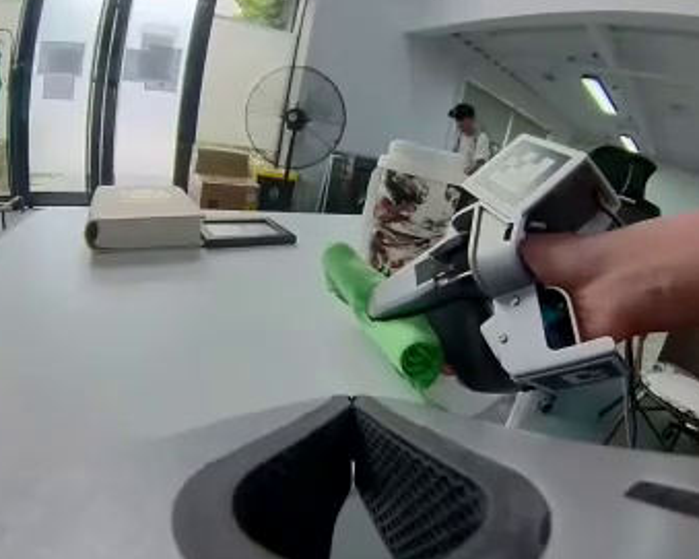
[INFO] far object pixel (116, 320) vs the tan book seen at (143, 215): tan book seen at (143, 215)
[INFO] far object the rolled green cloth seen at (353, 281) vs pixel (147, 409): rolled green cloth seen at (353, 281)
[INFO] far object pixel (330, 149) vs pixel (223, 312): pixel (330, 149)
